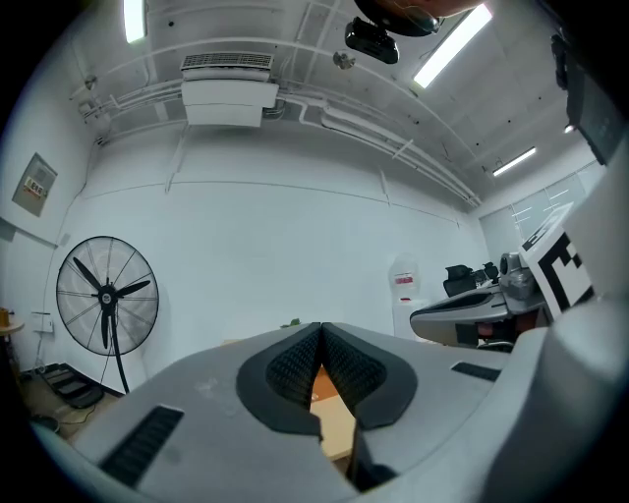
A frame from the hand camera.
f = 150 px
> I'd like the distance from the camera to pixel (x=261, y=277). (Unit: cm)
109.1
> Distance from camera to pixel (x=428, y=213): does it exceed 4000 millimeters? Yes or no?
no
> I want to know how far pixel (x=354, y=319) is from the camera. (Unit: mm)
1250
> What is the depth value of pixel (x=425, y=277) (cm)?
174.7
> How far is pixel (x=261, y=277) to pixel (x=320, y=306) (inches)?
20.9
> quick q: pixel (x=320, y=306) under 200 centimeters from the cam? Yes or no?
yes
